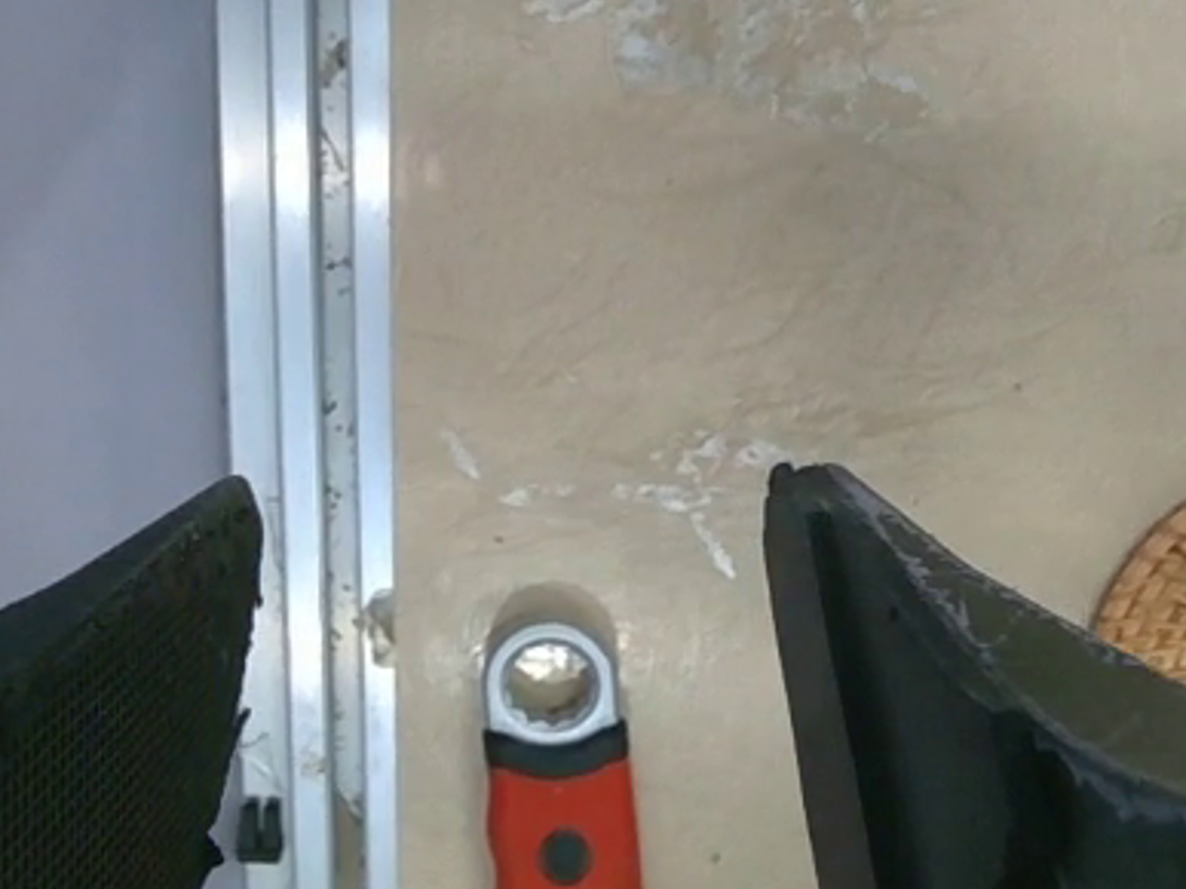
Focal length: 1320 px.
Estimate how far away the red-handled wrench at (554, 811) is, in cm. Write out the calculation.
Physical span ~ 3.3 cm
Opposite edges: (490, 816), (633, 806)
Span in pixels = sqrt((633 - 490)**2 + (816 - 806)**2) = 143 px
Depth = focal length * physical span / span in pixels = 1320 * 3.3 / 143 = 30.5 cm
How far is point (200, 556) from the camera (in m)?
0.125
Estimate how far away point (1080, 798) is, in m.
0.065
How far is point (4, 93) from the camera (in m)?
0.229
